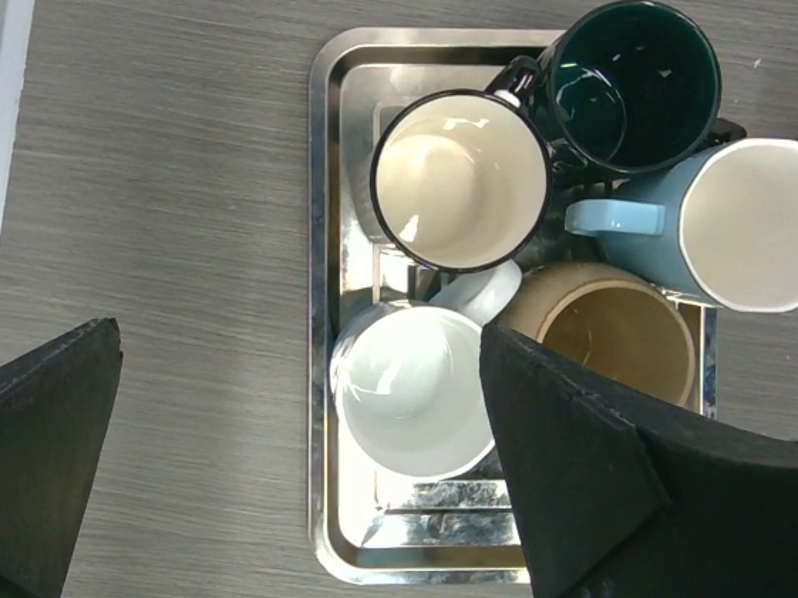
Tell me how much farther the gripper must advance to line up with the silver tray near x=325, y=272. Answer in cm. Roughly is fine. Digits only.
16
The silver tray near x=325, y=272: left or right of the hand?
right
